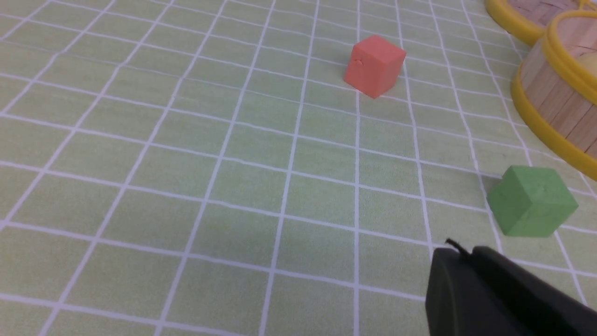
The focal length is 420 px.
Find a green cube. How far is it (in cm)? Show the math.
Location: (531, 201)
Edges: (501, 230), (557, 173)
Span in pixels = √((557 − 501)² + (230 − 173)²) = 80 px
True span ≈ 5.4 cm
Depth = focal length × true span / span in pixels = 420 × 5.4 / 80 = 28.4 cm
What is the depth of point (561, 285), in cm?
26.4
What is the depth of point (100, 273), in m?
0.214
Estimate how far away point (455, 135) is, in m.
0.355
